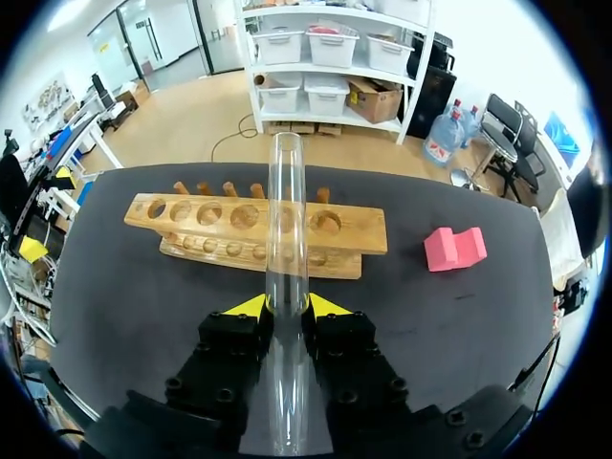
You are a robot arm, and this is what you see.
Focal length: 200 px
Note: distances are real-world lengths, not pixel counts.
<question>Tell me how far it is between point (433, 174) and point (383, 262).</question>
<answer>around 58.5 in</answer>
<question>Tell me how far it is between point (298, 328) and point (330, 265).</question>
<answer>around 4.4 in</answer>
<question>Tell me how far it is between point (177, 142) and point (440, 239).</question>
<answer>around 81.5 in</answer>
